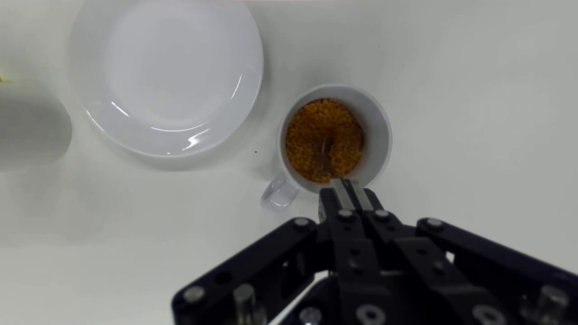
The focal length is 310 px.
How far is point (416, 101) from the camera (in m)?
0.332
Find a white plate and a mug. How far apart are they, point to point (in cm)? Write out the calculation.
White plate: at (165, 69), depth ≈ 31.6 cm
Mug: at (366, 174), depth ≈ 25.5 cm
Gap in the image plane ≈ 21.6 cm
Depth gap = 31.6 - 25.5 = 6.1 cm
Straight-line distance = √(gap in the image plane² + depth gap²) = √(21.6² + 6.1²) = 22.4 cm
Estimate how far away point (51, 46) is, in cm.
31.1
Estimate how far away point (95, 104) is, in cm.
31.0
